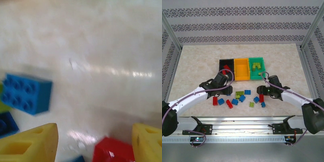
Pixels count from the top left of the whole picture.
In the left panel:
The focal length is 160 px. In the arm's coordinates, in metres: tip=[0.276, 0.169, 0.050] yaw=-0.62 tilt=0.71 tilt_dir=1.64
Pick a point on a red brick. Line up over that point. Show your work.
Red brick: at (113, 155)
Going straight down, the gripper lands at: (117, 118)
Error right in the image: about 0.005 m, ignoring height (the point only appears left of the landing spot because of the viewpoint)
Error up in the image: about -0.020 m
Image right, in the arm's axes = (cos(yaw), sin(yaw)) = (cos(-0.62), sin(-0.62)) = (0.814, -0.581)
Image up, in the arm's axes = (-sin(yaw), cos(yaw)) = (0.581, 0.814)
Move = error right * image right + error up * image up = 0.005 * (0.814, -0.581) + (-0.020) * (0.581, 0.814) = (-0.008, -0.019) m
Goal = tip + move = (0.276, 0.169) + (-0.008, -0.019) = (0.268, 0.150) m
Distance to move = sqrt((-0.008)^2 + (-0.019)^2) = 0.021 m
Lined up before moving (within 0.02 m)? 0.021 >= 0.02, so no
